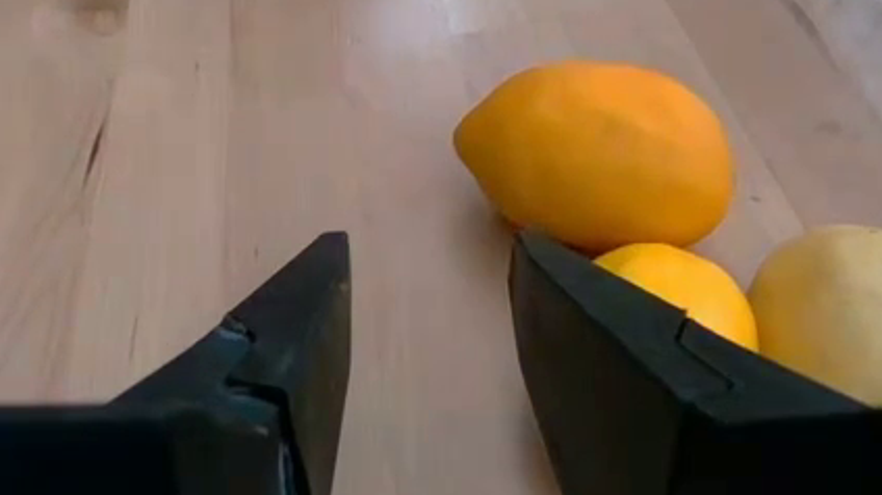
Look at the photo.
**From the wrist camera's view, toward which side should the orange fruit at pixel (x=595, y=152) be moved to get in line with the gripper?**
Left.

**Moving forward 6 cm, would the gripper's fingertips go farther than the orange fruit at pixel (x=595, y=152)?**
Nope.

